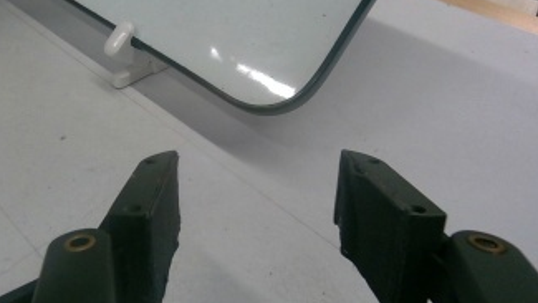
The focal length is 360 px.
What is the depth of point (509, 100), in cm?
24.7
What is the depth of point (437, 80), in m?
0.26
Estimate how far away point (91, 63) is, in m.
0.24
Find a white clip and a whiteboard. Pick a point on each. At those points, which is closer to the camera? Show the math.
White clip: at (144, 65), depth ≈ 23.1 cm
Whiteboard: at (249, 22), depth ≈ 18.4 cm
Compare the depths: 18.4 < 23.1
Answer: whiteboard
